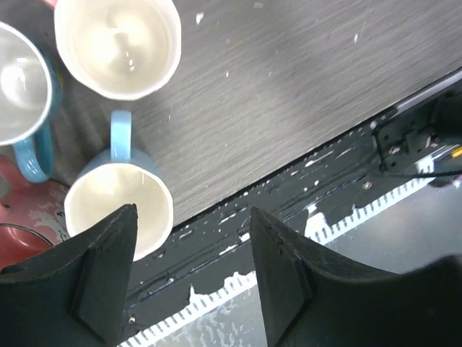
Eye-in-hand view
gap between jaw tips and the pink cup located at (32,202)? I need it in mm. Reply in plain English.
The distance from the fingertips to the pink cup located at (32,202) is 175 mm.
